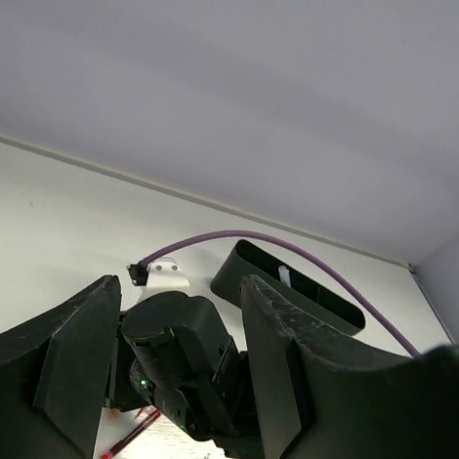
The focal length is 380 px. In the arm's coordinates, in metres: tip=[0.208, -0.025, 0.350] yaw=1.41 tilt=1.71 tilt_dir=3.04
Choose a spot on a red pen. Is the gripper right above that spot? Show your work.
Red pen: at (114, 448)
Spot straight below the gripper: below the picture
Offset right in the picture ≈ 0.058 m
Offset up in the picture ≈ 0.056 m
Picture right, in the arm's axes = (cos(yaw), sin(yaw)) = (cos(1.41), sin(1.41)) = (0.160, 0.987)
Picture up, in the arm's axes = (-sin(yaw), cos(yaw)) = (-0.987, 0.160)
Move = offset right * picture right + offset up * picture up = 0.058 * (0.160, 0.987) + 0.056 * (-0.987, 0.160) = (-0.046, 0.066) m
New position = tip + move = (0.208, -0.025) + (-0.046, 0.066) = (0.162, 0.041) m
Length of the move = sqrt((-0.046)^2 + 0.066^2) = 0.080 m
Lined up (within 0.02 m)? 0.080 >= 0.02, so no
